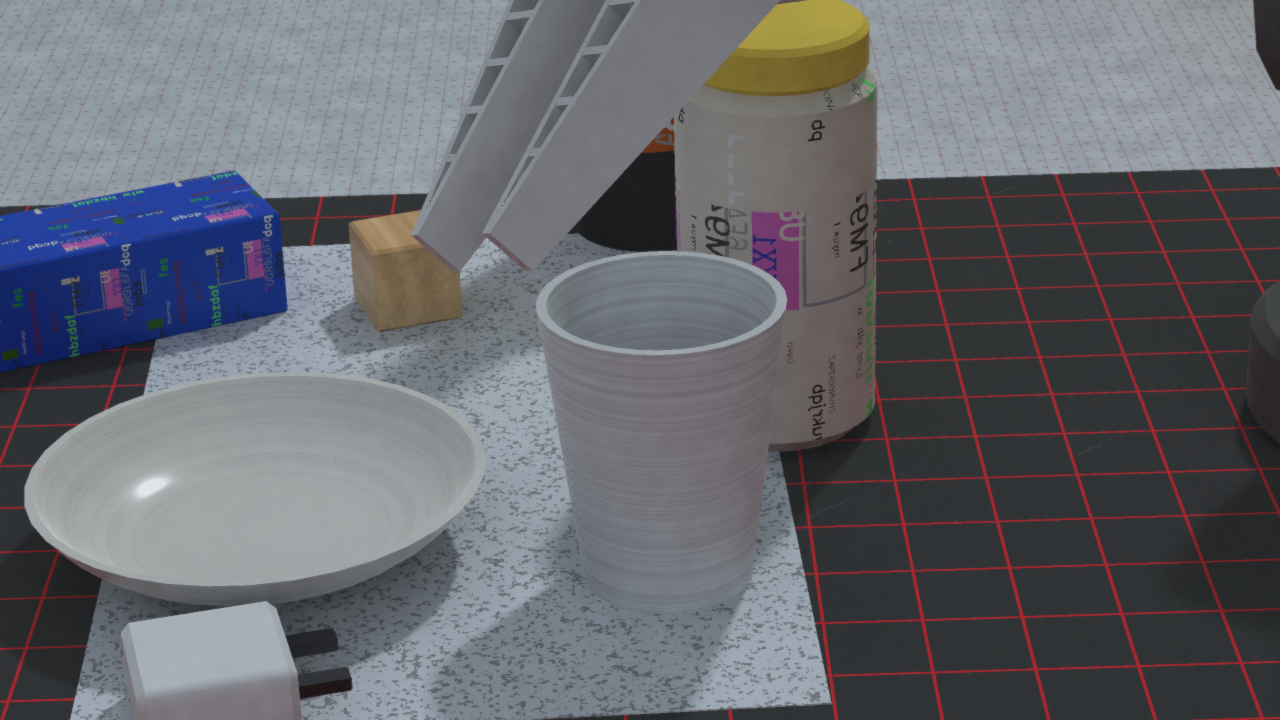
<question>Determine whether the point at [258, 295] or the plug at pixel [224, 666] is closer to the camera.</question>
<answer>the plug at pixel [224, 666]</answer>
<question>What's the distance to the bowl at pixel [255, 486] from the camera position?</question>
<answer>approximately 933 mm</answer>
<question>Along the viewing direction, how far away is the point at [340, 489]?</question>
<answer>approximately 930 mm</answer>
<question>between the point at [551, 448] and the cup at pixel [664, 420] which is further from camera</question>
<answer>the point at [551, 448]</answer>
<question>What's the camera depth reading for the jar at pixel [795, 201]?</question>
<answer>approximately 910 mm</answer>
